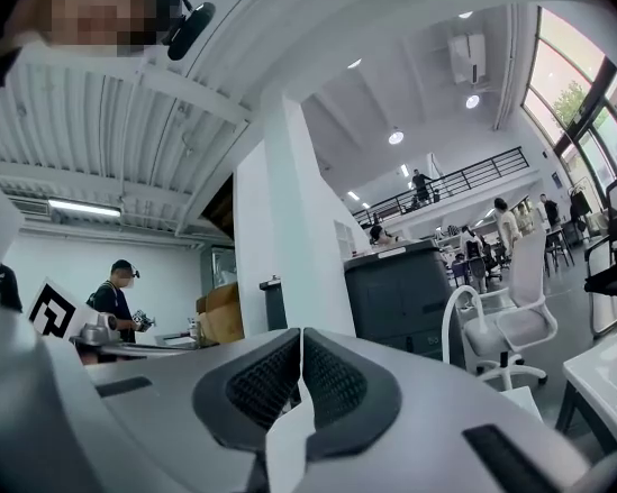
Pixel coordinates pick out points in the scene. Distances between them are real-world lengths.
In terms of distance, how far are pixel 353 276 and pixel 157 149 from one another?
2.32m

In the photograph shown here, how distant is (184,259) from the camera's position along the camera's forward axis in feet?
10.60

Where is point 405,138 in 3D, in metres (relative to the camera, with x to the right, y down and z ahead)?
(3.243, -3.606, 4.721)

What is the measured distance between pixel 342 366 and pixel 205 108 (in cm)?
181.7

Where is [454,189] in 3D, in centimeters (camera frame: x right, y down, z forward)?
(443.4, -174.0, 412.3)

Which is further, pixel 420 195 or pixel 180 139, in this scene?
pixel 420 195

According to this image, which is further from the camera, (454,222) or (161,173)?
(454,222)

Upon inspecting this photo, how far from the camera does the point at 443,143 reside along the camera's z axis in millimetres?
4122

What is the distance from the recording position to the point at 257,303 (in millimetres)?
1389

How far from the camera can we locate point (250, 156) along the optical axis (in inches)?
72.45

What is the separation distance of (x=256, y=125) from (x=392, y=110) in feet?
16.15

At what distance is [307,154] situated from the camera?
0.93 metres

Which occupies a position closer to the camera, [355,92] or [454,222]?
[355,92]

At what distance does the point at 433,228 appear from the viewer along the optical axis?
15.777 ft

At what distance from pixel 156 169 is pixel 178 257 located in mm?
2183

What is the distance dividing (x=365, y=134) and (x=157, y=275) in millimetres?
6787

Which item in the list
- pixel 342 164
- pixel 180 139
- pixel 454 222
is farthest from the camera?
pixel 342 164

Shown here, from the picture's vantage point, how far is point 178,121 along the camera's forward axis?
1174 mm

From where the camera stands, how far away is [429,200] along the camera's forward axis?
15.222 feet

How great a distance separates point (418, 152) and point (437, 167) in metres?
0.81

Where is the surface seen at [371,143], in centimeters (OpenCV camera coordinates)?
(218.4, -357.0, 519.0)

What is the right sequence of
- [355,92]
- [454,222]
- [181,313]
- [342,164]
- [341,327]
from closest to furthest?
1. [341,327]
2. [181,313]
3. [355,92]
4. [454,222]
5. [342,164]

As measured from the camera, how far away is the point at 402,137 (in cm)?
457.3
